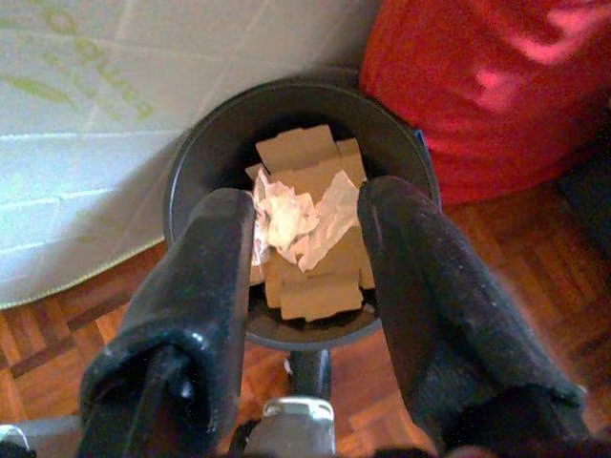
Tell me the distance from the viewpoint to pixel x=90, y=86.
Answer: ~27.9 centimetres
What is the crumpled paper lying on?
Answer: Pieces of brown cardboard
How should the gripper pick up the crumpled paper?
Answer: Light pinch, lift slowly
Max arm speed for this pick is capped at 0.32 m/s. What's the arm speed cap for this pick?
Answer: 0.32 m/s
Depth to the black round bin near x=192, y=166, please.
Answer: ~43.3 centimetres
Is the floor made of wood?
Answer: Yes, looks like wood parquet
